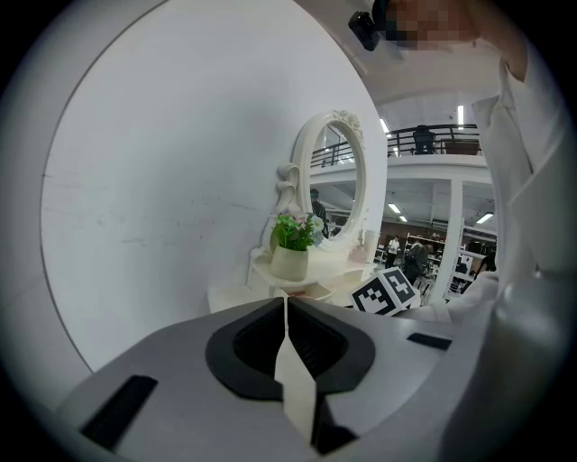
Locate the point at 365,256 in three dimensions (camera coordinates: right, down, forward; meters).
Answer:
(0.442, 0.137, 0.680)

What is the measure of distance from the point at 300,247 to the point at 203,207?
26.8cm

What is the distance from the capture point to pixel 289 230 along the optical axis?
0.298 m

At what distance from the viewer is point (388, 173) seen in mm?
2366

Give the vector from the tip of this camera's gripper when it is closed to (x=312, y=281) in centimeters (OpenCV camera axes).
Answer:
(6.7, 8.4, 25.2)

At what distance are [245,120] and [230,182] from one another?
0.198 m

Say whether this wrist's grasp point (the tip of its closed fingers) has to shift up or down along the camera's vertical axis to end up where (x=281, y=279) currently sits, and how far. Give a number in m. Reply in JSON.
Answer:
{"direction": "down", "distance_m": 0.062}

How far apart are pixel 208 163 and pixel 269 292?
0.360 meters

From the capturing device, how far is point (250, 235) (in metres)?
0.404

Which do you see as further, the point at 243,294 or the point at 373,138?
the point at 373,138

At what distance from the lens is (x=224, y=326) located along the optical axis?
0.062m

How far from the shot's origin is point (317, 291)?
35.7 cm

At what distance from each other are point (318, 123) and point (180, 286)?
70.2 centimetres

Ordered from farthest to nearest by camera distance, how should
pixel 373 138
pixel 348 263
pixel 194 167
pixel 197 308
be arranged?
pixel 373 138
pixel 348 263
pixel 197 308
pixel 194 167

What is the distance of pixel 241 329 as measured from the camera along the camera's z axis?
60mm

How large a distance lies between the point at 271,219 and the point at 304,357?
377mm

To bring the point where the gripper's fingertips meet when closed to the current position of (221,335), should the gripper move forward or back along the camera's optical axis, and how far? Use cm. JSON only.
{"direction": "back", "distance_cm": 5.5}

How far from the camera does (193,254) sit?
1.040 ft

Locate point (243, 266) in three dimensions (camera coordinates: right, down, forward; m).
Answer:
(-0.128, 0.108, 0.405)

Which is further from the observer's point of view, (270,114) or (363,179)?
(363,179)

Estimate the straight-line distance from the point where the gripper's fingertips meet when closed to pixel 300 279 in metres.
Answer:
0.235

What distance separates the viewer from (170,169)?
9.96 inches

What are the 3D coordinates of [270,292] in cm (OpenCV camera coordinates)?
(-3.4, 14.4, 30.4)

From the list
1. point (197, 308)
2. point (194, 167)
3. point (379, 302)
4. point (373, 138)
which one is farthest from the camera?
point (373, 138)

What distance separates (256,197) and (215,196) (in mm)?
120

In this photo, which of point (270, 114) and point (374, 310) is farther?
point (270, 114)

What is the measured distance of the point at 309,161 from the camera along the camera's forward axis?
42.6 centimetres
